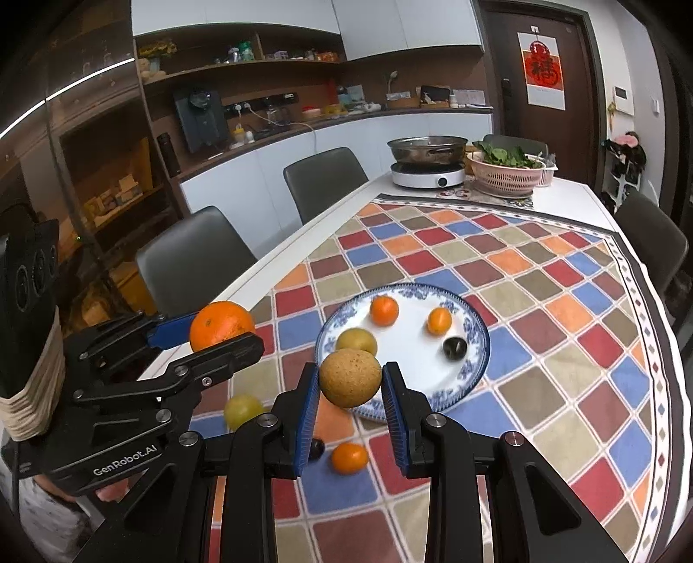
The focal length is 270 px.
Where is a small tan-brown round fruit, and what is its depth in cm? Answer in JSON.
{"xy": [350, 374], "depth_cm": 10.8}
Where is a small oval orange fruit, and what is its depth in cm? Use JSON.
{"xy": [220, 321], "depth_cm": 13.3}
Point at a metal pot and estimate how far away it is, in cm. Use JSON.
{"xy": [427, 151], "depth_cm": 65.4}
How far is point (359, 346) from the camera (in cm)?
29.2
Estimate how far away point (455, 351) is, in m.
0.283
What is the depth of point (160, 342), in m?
0.135
